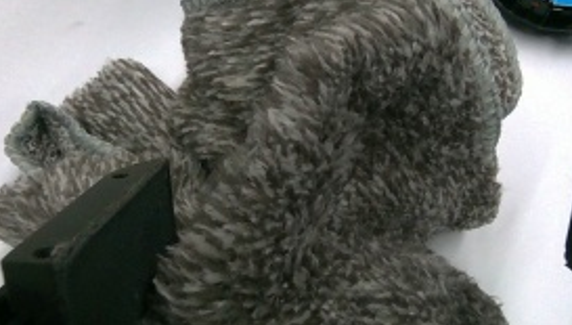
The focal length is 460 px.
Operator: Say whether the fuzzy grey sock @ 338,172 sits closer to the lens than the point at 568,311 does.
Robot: yes
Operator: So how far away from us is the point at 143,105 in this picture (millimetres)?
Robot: roughly 146 millimeters
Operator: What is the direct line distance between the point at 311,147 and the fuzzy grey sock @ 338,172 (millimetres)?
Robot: roughly 13 millimeters
